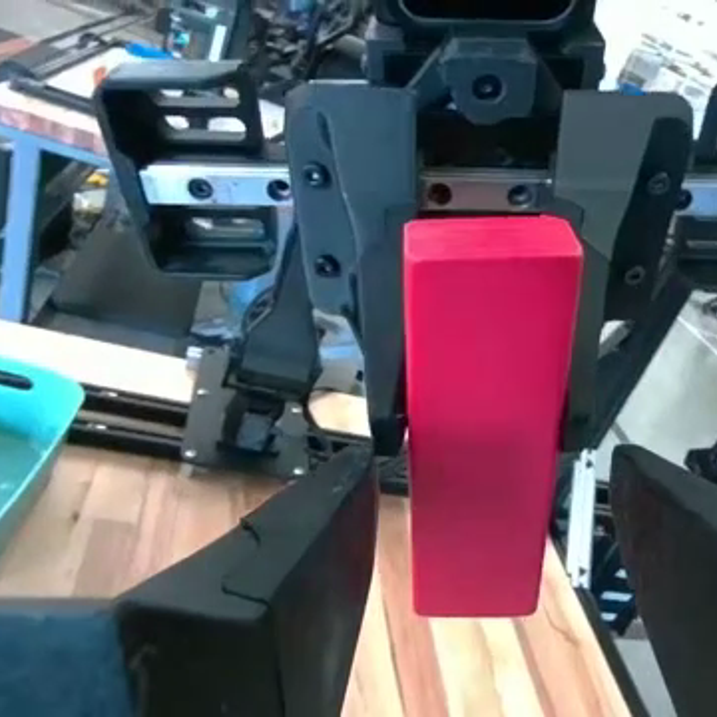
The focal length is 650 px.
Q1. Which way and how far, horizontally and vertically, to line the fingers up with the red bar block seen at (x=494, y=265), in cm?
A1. left by 0.4, then up by 3.7

